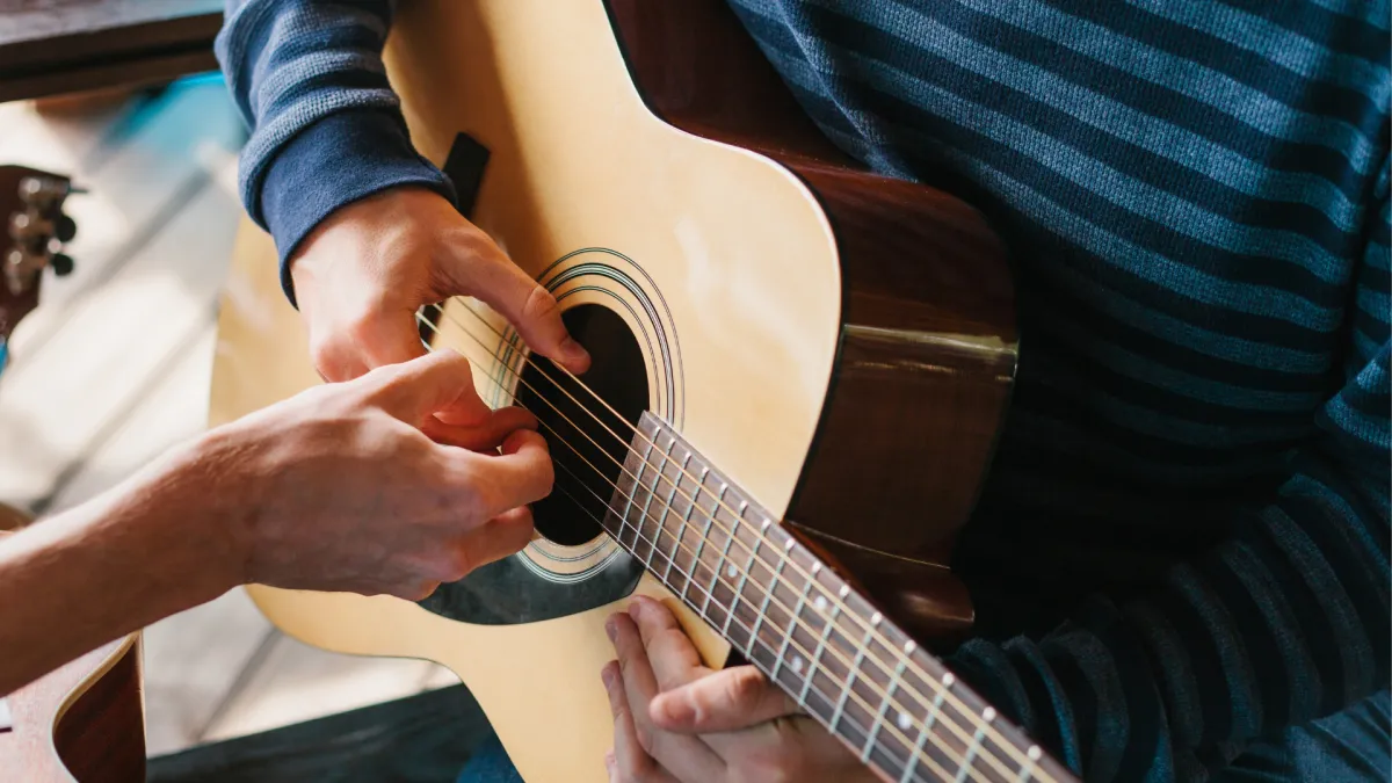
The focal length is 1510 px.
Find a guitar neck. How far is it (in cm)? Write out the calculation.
Position in the image: (809, 623)
Edges: (621, 472), (1051, 782)
Size in the image = √((1051 − 621)² + (782 − 472)²) = 530 px
Physical size ≈ 20.6 cm
Depth = focal length × physical size ÷ size in the image = 1510 × 20.6 ÷ 530 = 58.7 cm
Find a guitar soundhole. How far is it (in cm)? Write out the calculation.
Position in the image: (586, 422)
Edges: (566, 545), (603, 309)
Size in the image = √((603 − 566)² + (545 − 309)²) = 239 px
Physical size ≈ 11.4 cm
Depth = focal length × physical size ÷ size in the image = 1510 × 11.4 ÷ 239 = 72.0 cm
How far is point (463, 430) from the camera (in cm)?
70.6
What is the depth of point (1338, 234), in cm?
60.3
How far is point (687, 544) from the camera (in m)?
0.638
